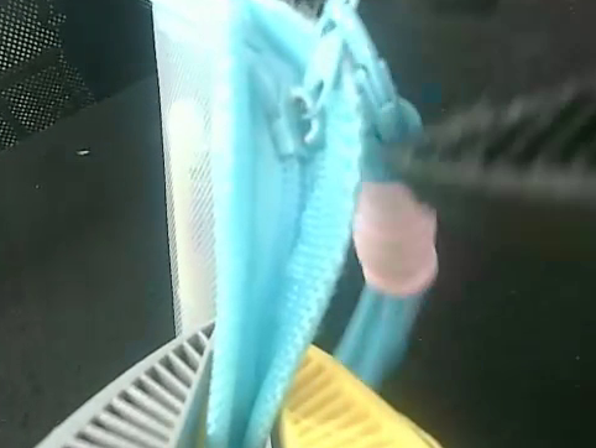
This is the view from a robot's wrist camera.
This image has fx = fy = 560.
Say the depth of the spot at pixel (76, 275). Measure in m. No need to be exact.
0.38m
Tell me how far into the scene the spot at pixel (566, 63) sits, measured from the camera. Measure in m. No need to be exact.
0.37m
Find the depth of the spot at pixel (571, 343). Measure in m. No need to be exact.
0.26m
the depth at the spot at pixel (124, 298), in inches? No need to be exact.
14in
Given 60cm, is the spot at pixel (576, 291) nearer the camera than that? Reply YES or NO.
YES
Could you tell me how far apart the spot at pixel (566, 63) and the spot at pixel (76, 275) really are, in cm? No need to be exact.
35cm
